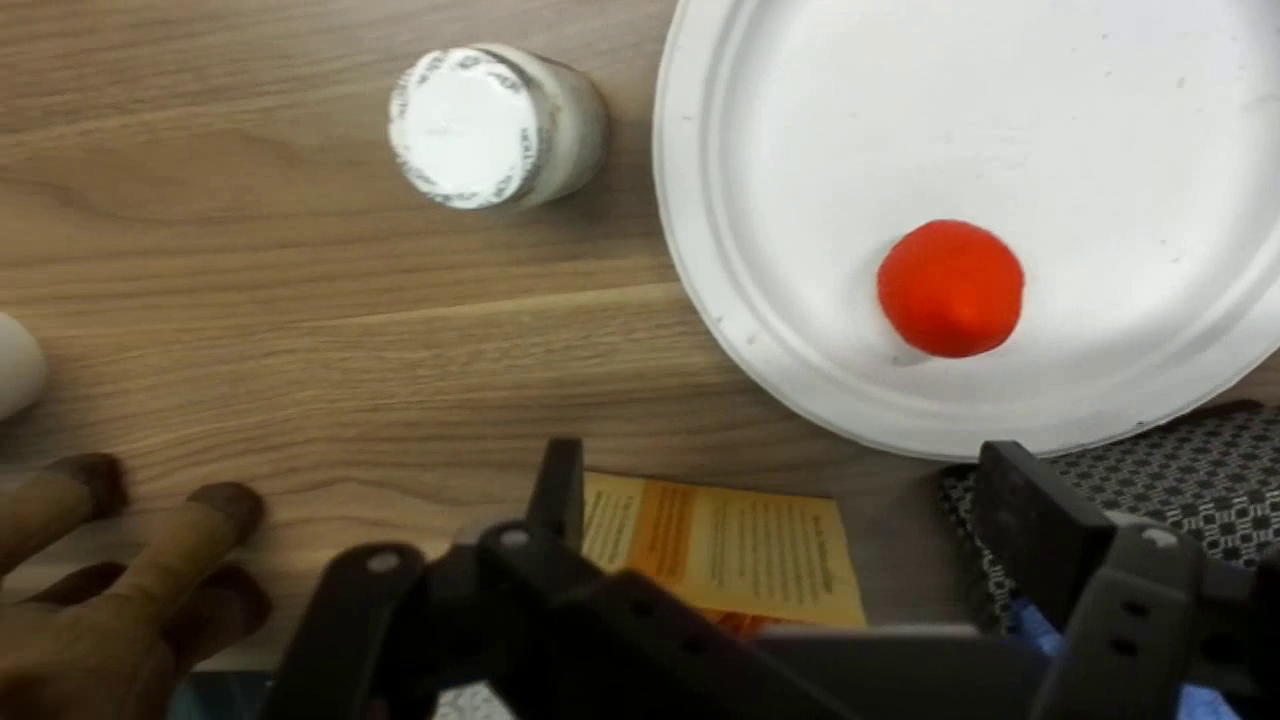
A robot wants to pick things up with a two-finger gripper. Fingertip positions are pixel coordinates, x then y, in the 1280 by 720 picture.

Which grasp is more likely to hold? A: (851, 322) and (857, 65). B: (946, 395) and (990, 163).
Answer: B

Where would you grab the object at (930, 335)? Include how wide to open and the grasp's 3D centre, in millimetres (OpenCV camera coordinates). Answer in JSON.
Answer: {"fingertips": [[866, 348], [1013, 208]], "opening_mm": 64, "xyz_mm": [98, -28, 246]}

